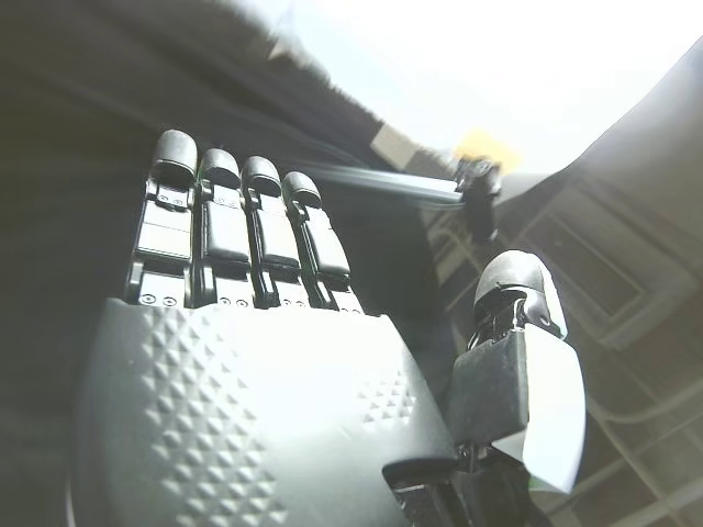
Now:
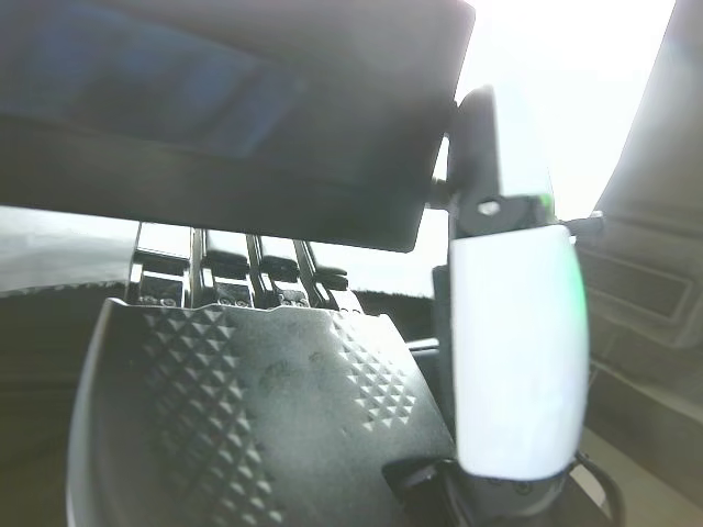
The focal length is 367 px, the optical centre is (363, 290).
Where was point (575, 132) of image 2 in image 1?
[622, 35]
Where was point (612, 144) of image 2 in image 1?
[648, 72]
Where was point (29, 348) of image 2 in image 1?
out of view
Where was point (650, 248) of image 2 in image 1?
[622, 249]
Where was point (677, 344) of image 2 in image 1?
[601, 342]
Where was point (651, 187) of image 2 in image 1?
[652, 192]
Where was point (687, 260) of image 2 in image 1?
[647, 272]
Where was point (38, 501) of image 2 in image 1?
out of view
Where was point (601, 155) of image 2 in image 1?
[633, 78]
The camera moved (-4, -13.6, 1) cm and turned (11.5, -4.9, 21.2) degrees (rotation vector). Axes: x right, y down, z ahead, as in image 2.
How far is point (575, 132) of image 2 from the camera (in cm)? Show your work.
In image 1: (622, 35)
Lens distortion: too large to triangulate
Estimated depth ≈ 51.7 cm
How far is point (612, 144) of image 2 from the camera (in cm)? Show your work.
In image 1: (648, 72)
Lens distortion: too large to triangulate
Estimated depth ≈ 55.7 cm
